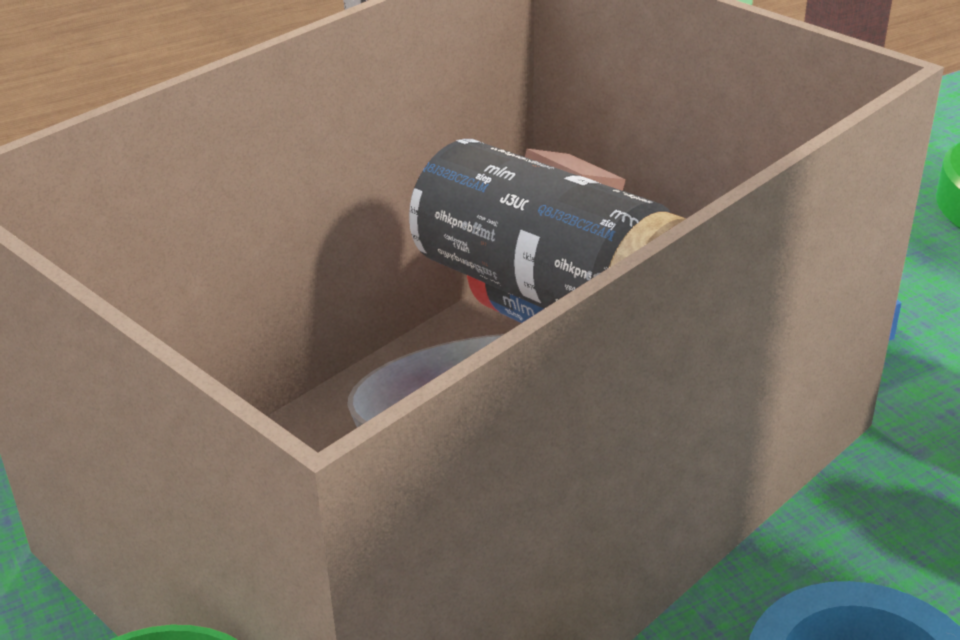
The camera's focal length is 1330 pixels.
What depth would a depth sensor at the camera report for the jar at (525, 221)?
62.3 cm
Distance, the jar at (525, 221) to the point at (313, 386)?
21.5 cm
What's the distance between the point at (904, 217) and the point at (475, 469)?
30.4 cm
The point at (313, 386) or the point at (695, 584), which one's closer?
the point at (695, 584)
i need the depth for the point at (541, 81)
80.8 cm
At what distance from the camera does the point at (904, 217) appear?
65.8 cm
